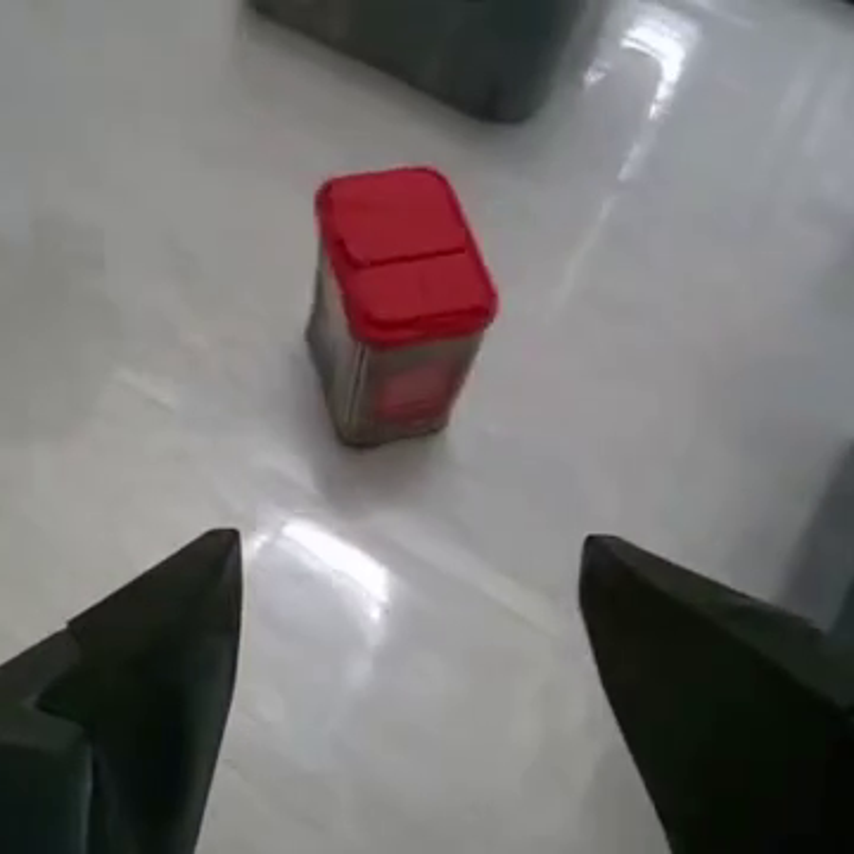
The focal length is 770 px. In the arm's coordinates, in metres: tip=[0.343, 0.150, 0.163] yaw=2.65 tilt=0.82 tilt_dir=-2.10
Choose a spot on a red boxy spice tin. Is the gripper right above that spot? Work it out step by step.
Red boxy spice tin: pixel (404, 309)
Spot straight below the gripper: (355, 701)
Offset right in the picture ≈ 0.011 m
Offset up in the picture ≈ 0.106 m
Picture right, in the arm's axes = (cos(yaw), sin(yaw)) = (cos(2.65), sin(2.65)) = (-0.882, 0.472)
Picture up, in the arm's axes = (-sin(yaw), cos(yaw)) = (-0.472, -0.882)
Move = offset right × picture right + offset up × picture up = 0.011 × (-0.882, 0.472) + 0.106 × (-0.472, -0.882) = (-0.060, -0.088) m
Goal = tip + move = (0.343, 0.150) + (-0.060, -0.088) = (0.283, 0.062) m
Distance to move = √((-0.060)² + (-0.088)²) = 0.107 m
Lined up (within 0.02 m)? 0.107 ≥ 0.02, so no
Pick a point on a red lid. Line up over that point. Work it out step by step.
Red lid: pixel (397, 240)
Spot straight below the gripper: (355, 701)
Offset right in the picture ≈ 0.009 m
Offset up in the picture ≈ 0.129 m
Picture right, in the arm's axes = (cos(yaw), sin(yaw)) = (cos(2.65), sin(2.65)) = (-0.882, 0.472)
Picture up, in the arm's axes = (-sin(yaw), cos(yaw)) = (-0.472, -0.882)
Move = offset right × picture right + offset up × picture up = 0.009 × (-0.882, 0.472) + 0.129 × (-0.472, -0.882) = (-0.069, -0.110) m
Goal = tip + move = (0.343, 0.150) + (-0.069, -0.110) = (0.274, 0.040) m
Distance to move = √((-0.069)² + (-0.110)²) = 0.130 m
Already lined up (within 0.02 m)? 0.130 ≥ 0.02, so no
